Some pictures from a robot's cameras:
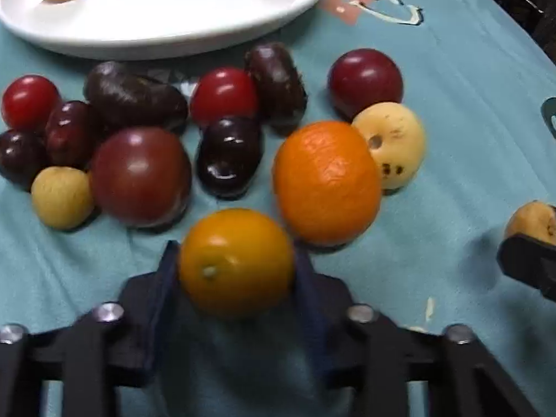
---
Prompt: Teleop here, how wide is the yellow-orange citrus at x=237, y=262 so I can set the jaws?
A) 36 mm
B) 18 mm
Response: A) 36 mm

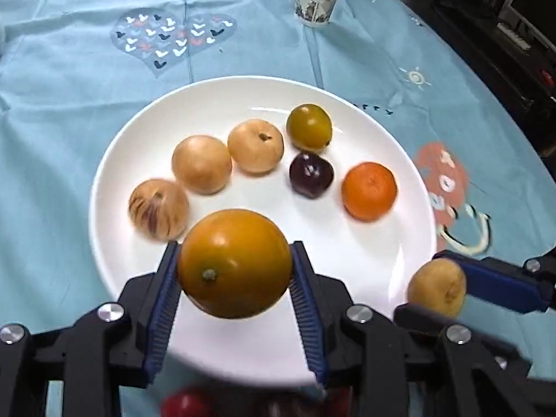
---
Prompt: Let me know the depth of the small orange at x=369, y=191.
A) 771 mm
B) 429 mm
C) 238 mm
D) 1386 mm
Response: C) 238 mm

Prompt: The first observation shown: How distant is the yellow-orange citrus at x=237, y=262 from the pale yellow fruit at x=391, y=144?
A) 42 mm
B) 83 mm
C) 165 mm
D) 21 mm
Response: B) 83 mm

